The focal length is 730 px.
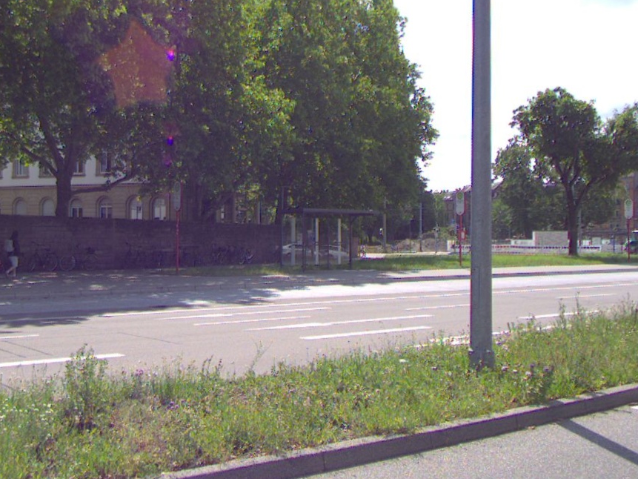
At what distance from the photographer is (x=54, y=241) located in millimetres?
28907

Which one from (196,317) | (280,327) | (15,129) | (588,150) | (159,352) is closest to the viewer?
(159,352)

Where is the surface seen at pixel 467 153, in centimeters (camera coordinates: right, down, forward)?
(145, -84, 782)

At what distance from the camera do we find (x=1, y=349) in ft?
30.5

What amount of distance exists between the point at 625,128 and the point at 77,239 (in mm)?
37640

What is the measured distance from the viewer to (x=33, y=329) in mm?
11716

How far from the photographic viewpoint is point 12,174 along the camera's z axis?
6332cm

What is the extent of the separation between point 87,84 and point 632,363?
63.4ft

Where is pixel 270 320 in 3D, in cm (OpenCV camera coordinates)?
(-92, 143, 1349)

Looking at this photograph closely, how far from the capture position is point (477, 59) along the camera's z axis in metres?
7.69

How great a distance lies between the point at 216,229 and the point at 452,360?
3311cm

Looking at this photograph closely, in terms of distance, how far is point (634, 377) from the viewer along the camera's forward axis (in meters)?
7.52

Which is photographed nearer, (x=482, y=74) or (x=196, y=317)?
(x=482, y=74)

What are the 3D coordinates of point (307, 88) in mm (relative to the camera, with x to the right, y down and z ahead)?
(-621, -7025, 35835)

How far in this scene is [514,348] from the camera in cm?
903

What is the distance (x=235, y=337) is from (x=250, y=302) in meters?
7.03

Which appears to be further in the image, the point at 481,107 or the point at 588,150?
the point at 588,150

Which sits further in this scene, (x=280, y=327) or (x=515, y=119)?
(x=515, y=119)

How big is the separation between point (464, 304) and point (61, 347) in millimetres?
5408

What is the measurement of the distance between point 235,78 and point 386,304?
58.6ft

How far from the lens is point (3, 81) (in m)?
22.7

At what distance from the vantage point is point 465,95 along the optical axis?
7726 millimetres

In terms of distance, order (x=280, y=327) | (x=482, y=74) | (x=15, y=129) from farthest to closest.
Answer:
(x=15, y=129) > (x=280, y=327) > (x=482, y=74)
